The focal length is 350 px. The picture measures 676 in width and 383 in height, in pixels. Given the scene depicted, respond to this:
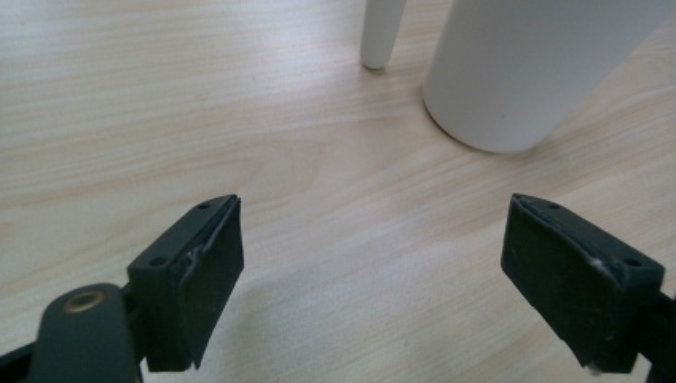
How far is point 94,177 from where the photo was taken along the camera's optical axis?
14.3 cm

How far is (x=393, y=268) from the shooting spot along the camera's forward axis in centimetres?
13.8

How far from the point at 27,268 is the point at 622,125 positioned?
11.51 inches

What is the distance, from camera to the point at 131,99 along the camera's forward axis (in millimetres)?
167

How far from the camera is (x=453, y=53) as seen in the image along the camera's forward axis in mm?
151

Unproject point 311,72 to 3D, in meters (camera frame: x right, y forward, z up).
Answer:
(-0.015, 0.191, 0.066)

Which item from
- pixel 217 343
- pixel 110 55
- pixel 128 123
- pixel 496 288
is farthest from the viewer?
pixel 110 55

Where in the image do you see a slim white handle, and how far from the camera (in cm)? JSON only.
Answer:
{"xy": [381, 31], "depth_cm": 17.6}

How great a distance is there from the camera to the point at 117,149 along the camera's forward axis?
151 millimetres

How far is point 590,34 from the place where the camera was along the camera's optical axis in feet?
0.374

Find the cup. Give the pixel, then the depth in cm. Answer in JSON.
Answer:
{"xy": [530, 67], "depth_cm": 13.0}

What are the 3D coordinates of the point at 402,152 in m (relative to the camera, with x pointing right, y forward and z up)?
(0.031, 0.169, 0.019)

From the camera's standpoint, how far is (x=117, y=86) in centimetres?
17.1

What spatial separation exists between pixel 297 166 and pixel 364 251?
49 millimetres

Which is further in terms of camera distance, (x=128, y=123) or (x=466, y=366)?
(x=128, y=123)

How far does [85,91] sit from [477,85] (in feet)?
0.602

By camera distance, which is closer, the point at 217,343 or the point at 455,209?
the point at 217,343

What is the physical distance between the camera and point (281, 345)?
0.119m

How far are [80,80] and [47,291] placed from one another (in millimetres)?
107
